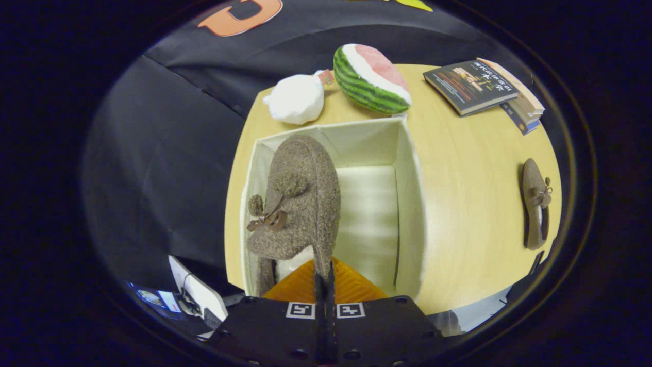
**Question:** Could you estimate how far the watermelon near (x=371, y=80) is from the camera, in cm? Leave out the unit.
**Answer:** 24.8

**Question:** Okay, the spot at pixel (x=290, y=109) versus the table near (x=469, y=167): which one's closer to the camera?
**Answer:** table near (x=469, y=167)

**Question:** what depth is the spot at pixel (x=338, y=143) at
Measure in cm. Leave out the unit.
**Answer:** 22.4

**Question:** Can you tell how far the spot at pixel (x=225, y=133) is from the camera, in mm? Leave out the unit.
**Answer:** 740

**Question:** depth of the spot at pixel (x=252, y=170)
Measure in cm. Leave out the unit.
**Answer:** 21.0

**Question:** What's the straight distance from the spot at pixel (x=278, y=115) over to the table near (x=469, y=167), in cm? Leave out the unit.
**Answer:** 44.6

